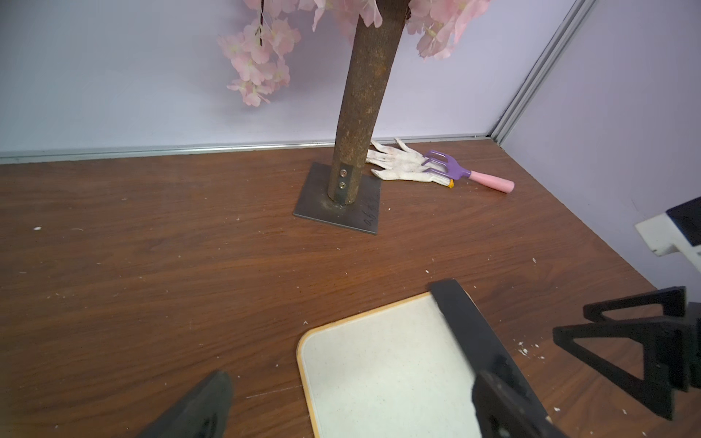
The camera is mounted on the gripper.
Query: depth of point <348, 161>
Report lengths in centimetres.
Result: 36.0cm.
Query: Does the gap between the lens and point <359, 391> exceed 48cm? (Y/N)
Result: N.
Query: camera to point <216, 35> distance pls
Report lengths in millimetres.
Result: 369mm.
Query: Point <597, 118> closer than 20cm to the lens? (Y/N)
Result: N.
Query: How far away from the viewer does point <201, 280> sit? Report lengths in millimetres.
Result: 309mm.
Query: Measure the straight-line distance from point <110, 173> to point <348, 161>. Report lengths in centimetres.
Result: 38.1cm.
